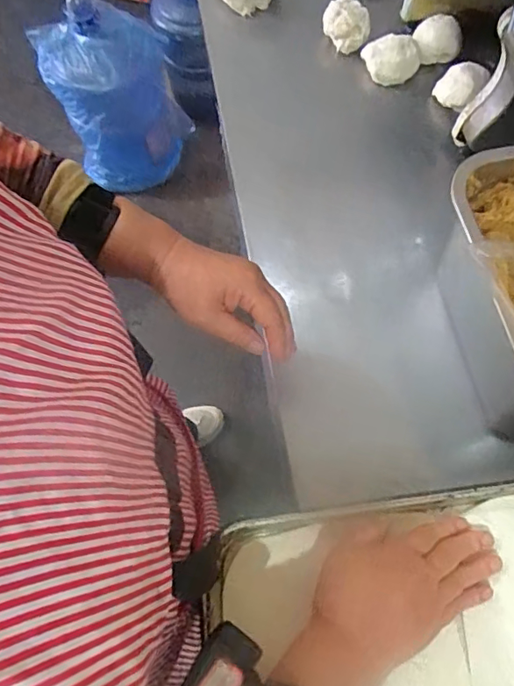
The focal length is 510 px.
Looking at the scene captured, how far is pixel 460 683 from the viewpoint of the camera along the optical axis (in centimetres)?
38.0

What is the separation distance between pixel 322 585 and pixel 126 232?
0.992ft

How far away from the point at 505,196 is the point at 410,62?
12.29 inches

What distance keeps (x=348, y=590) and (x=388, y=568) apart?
0.035 meters

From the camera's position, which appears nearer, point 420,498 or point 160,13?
point 420,498

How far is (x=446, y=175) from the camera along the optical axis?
24.49 inches

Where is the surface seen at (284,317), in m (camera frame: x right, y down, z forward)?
(0.025, -0.022, 0.442)

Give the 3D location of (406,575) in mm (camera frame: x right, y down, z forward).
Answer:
(110, 170, 368)

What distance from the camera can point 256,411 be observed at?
4.635 ft

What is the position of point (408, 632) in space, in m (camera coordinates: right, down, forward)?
(0.107, 0.203, 0.353)

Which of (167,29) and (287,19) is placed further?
(167,29)

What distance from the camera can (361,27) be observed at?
68.8 cm

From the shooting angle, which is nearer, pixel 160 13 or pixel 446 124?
pixel 446 124

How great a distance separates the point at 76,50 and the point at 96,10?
104mm

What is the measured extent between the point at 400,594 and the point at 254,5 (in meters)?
0.749

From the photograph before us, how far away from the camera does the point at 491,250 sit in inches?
14.10

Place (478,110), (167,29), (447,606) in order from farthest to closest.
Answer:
(167,29), (478,110), (447,606)

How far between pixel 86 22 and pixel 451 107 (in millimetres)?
1001

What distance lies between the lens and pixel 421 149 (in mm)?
648

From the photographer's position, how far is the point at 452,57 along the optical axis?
67.8 centimetres

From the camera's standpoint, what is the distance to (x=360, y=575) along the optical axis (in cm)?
36.5

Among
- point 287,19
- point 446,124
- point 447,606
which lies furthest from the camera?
point 287,19

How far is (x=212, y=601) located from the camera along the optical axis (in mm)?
402
